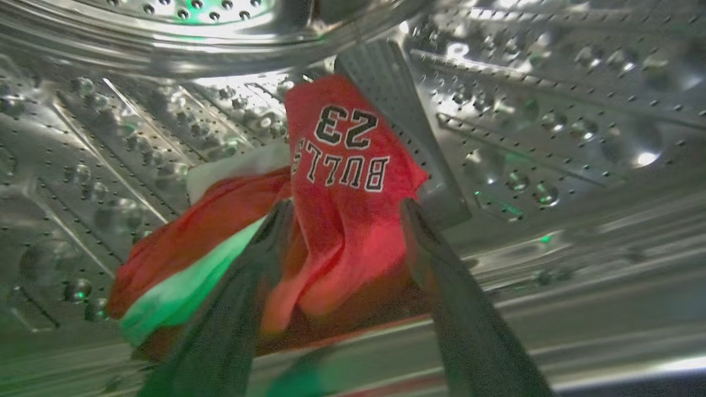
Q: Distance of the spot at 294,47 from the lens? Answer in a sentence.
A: I'd estimate 27.6 centimeters.
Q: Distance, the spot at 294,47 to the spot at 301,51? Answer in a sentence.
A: I'd say 0.8 centimeters.
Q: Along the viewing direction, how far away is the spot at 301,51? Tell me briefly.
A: 27.7 centimeters, roughly.
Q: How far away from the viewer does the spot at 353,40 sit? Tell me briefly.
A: Approximately 27.5 centimeters.
